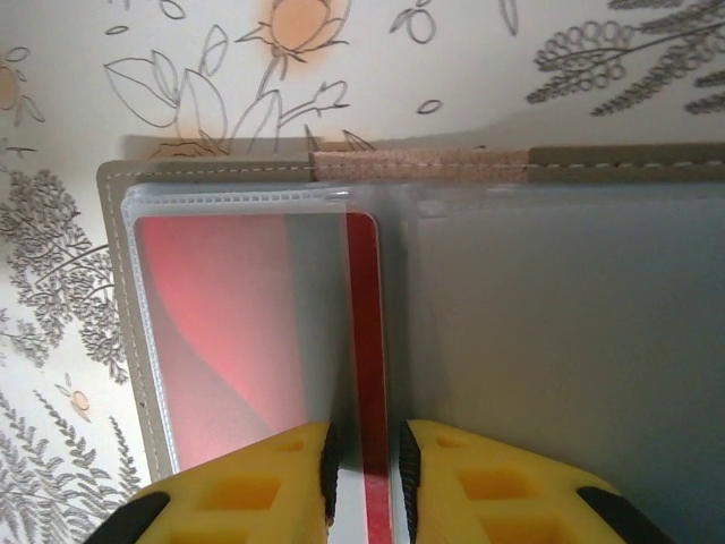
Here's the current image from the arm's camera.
[request] Determine the distance from the card holder near (544, 340) to the spot at pixel (564, 84). Measure in cm. Return JSON.
[reply] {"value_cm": 4.1}
[request] How far away from the viewer does the spot at pixel (651, 314) sit (cm)? Return JSON.
[reply] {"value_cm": 6.6}
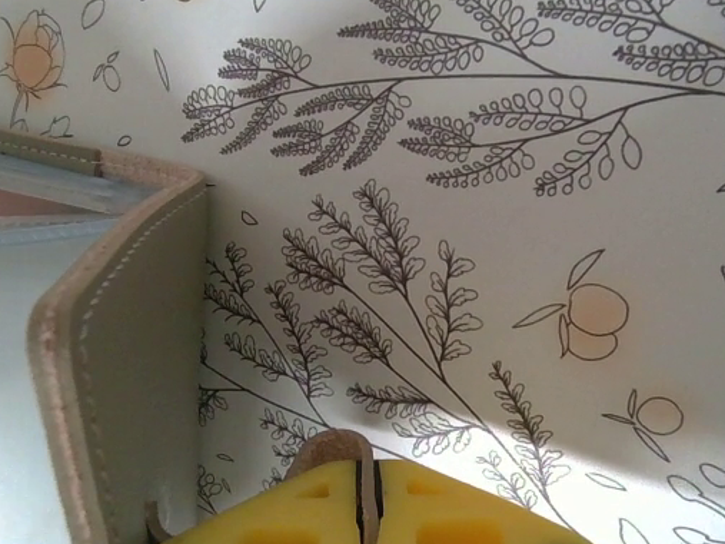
[request] Determine the distance from the spot at pixel (489, 454) to the spot at pixel (501, 481). Measure in cm. Return JSON.
[reply] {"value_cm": 0.6}
[request] How far away from the viewer does the spot at pixel (426, 514) sit (cm)? Return JSON.
[reply] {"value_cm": 7.2}
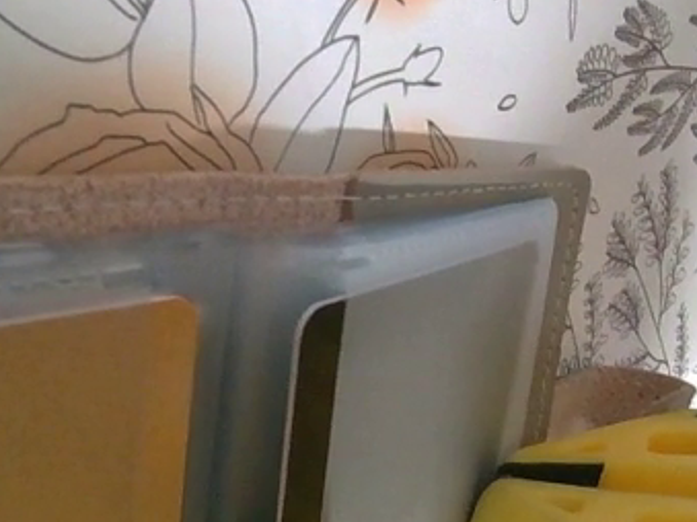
[request] Determine the distance from the spot at pixel (364, 264) to the fuzzy fastening strip near (157, 206). Measure in cm. Return JSON.
[reply] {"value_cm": 2.3}
[request] How far away from the viewer does the fuzzy fastening strip near (157, 206) sit (cm)? Return JSON.
[reply] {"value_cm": 7.6}
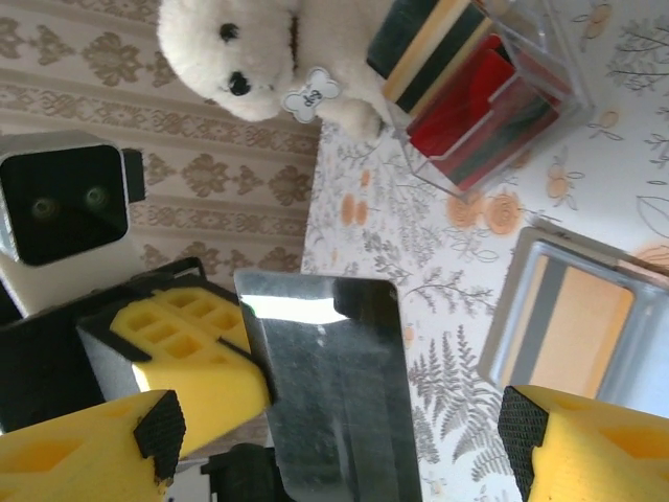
[request] Determine the distance from the spot at pixel (134, 368) to the dark credit card near (335, 397). Measure in cm. Return JSON.
[reply] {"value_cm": 6.2}
[request] How far away from the viewer does the spot at pixel (498, 316) sit (cm)? Return JSON.
[reply] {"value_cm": 25.8}
